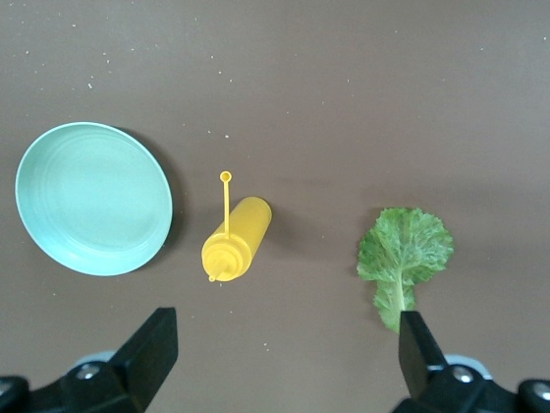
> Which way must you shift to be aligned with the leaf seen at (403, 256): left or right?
right
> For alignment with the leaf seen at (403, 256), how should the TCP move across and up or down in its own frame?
0.122 metres right, then 0.071 metres down
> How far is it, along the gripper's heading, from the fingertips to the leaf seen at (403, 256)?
approximately 0.307 metres
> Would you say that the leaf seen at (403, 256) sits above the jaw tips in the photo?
yes
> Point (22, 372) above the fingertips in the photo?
no
